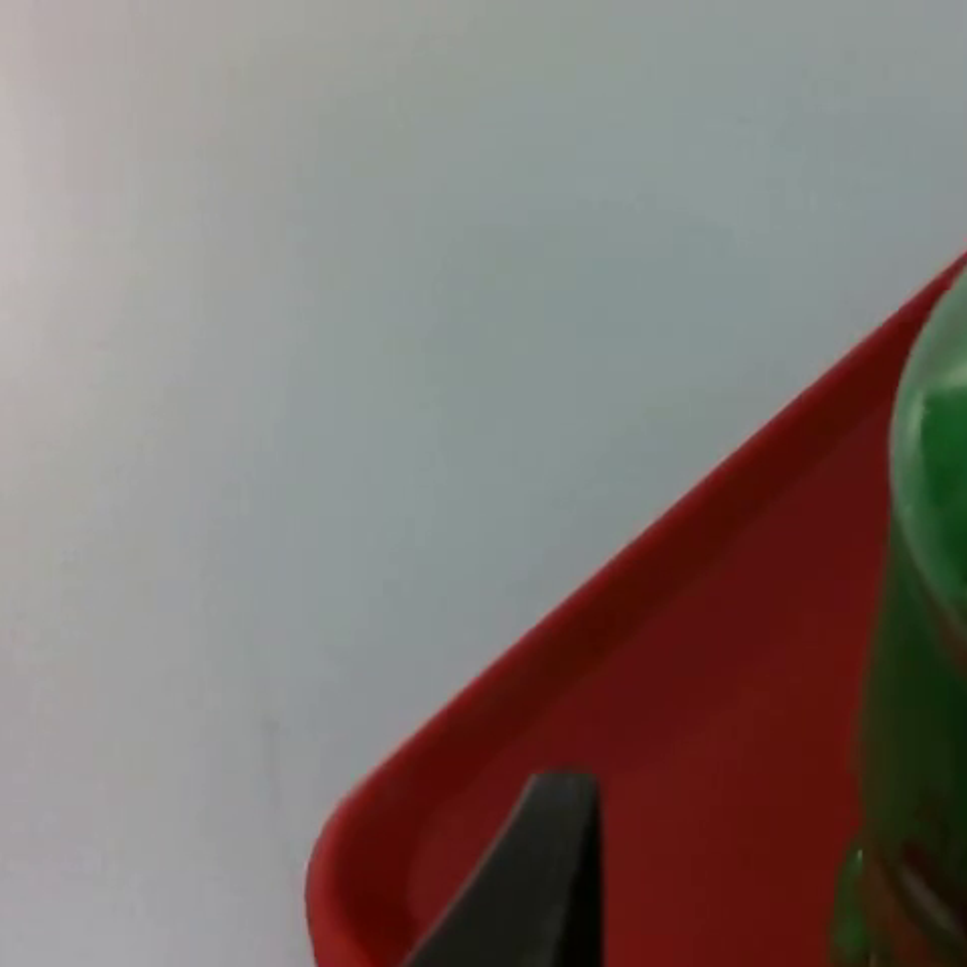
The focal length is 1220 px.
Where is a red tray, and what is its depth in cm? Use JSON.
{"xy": [692, 679], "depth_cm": 26.8}
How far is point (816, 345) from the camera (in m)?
0.32
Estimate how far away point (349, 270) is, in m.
0.35
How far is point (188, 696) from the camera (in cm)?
28.0
